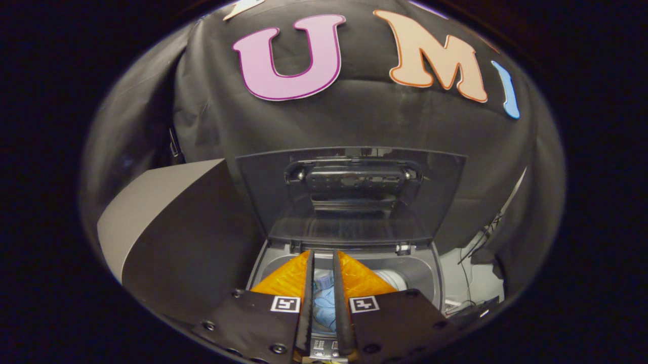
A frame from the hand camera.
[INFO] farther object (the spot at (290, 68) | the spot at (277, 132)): the spot at (277, 132)
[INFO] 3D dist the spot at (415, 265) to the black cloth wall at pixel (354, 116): 0.40 m
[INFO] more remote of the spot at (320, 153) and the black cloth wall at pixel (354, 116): the black cloth wall at pixel (354, 116)
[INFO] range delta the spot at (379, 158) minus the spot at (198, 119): -0.15 m
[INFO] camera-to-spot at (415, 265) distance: 0.28 m
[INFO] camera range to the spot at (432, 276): 0.23 m
